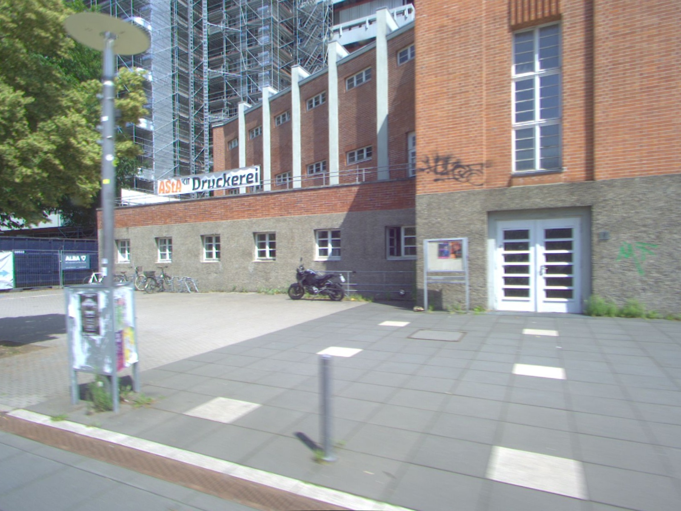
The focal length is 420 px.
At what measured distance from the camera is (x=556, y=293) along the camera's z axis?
1054cm

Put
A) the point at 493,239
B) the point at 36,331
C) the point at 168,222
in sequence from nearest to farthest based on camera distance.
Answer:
the point at 36,331
the point at 493,239
the point at 168,222

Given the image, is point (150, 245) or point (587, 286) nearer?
point (587, 286)

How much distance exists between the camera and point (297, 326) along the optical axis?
9260 mm

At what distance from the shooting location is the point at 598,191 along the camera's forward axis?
32.2ft

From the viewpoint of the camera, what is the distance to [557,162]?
11725mm

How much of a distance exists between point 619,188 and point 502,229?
8.74 ft

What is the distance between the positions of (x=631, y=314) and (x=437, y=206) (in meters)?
5.05

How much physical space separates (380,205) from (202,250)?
8.80 metres

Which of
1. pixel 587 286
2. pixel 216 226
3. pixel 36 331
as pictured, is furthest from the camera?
pixel 216 226

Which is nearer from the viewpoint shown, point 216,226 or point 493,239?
point 493,239

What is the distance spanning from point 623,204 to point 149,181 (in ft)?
127

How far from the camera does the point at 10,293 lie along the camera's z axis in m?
18.6

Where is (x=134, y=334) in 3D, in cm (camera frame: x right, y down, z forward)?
(-243, 89, 486)

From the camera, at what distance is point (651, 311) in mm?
9364

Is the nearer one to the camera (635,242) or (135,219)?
(635,242)

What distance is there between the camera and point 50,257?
22353 mm

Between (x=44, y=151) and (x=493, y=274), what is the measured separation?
33.2 ft

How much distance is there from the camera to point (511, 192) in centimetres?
1065

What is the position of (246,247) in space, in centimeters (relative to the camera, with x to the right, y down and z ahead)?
(-403, -34, 1785)

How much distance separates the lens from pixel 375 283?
602 inches

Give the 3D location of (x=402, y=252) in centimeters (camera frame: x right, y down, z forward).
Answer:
(256, -12, 1743)

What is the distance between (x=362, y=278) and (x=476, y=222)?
18.2 ft
